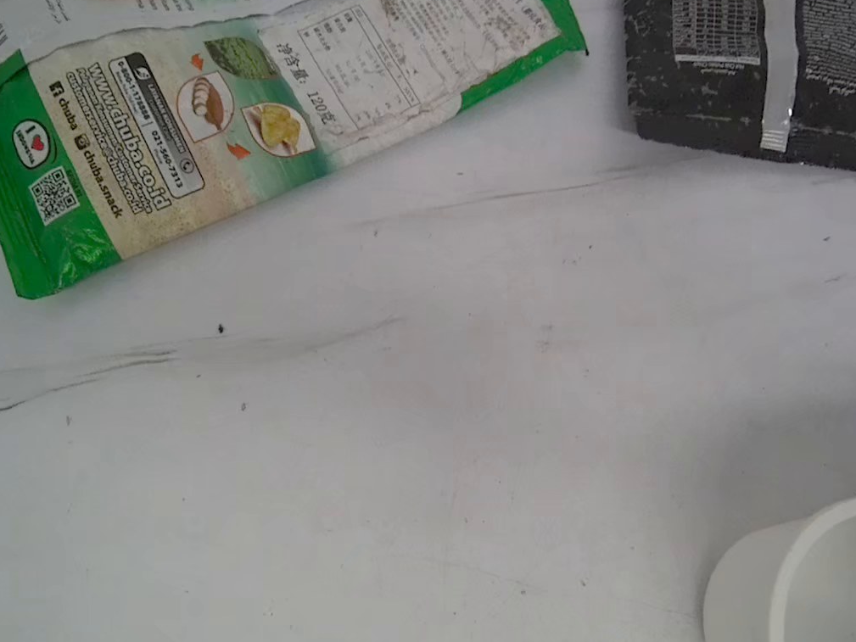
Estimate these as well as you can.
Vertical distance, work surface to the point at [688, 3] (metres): 0.020
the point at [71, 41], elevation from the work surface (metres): 0.025
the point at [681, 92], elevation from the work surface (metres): 0.016
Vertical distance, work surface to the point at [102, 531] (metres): 0.000
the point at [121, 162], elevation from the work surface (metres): 0.021
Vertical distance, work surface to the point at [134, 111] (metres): 0.022
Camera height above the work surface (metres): 0.251
